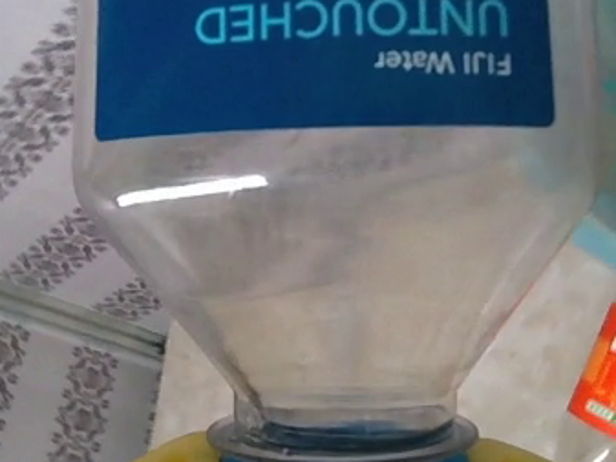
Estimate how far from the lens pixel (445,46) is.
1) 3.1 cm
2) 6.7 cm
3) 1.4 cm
2)
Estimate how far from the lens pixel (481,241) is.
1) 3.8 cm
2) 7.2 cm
2)
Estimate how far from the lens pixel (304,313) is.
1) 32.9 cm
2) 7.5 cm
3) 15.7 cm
2)
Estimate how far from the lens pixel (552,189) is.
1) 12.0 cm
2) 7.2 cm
2)
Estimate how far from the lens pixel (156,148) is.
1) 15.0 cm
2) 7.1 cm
2)
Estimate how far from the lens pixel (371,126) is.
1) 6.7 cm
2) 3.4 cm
1)
